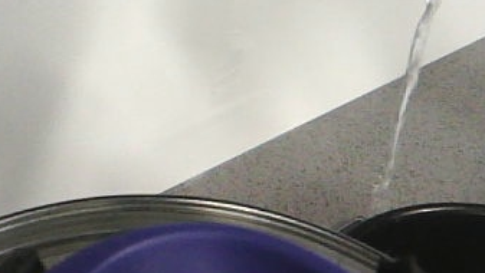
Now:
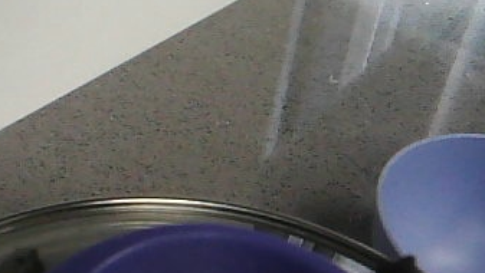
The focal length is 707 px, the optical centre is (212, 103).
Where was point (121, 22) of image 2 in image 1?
[391, 52]
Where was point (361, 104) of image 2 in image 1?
out of view
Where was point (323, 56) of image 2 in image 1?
out of view
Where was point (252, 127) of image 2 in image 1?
out of view
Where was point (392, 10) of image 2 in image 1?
out of view
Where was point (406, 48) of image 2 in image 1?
out of view
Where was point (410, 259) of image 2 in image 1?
on the gripper
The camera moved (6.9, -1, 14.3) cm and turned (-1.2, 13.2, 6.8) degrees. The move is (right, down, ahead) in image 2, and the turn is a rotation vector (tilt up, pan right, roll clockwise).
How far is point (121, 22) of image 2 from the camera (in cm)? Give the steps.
Match in image 1: (391, 52)
Lens distortion: small
With the camera's turn undone = (391, 52) rotated by (1.2, -13.2, -6.8) degrees = (217, 28)
Disparity in x = 217 - 121 = 96 px
Pixels from centre = 217 - 212 = 5 px
Depth = (focal length * move right - pixels from centre * move ahead) / disparity = (707 * 6.9 - 5 * 14.3) / 96 = (4878.3 - 71.5) / 96 = 4806.8 / 96 = 50.1 cm
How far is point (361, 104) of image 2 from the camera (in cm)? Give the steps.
Match in image 1: out of view, so can't triangulate
Estimated depth: about 52.3 cm
